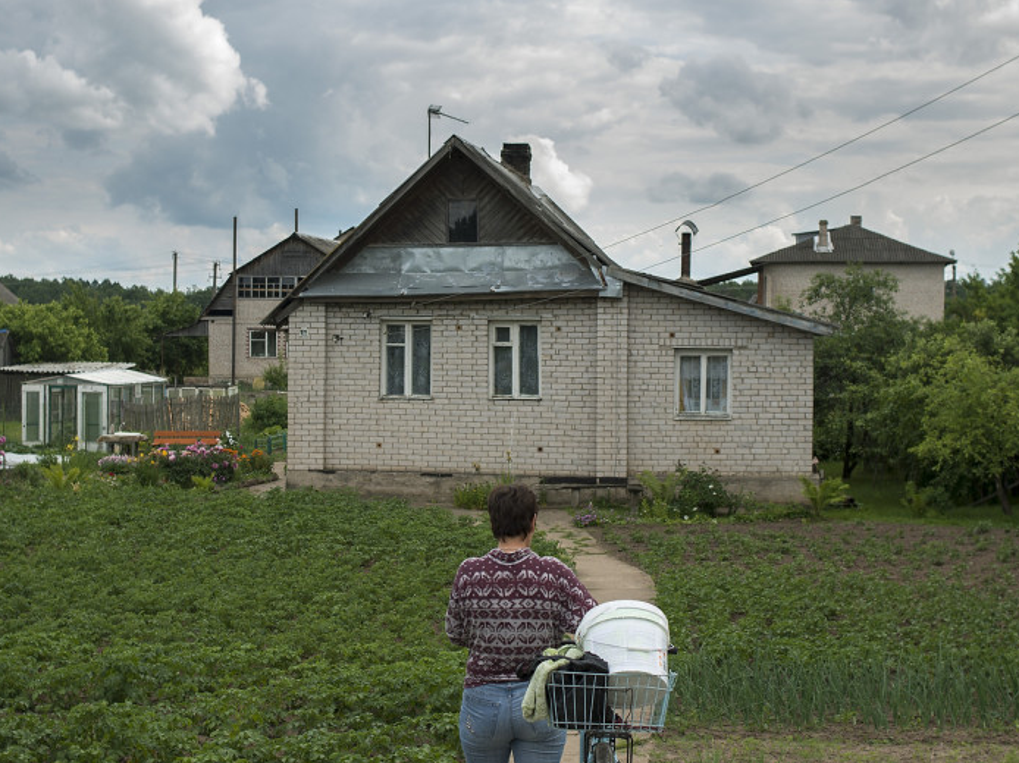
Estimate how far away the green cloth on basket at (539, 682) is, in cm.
480.5
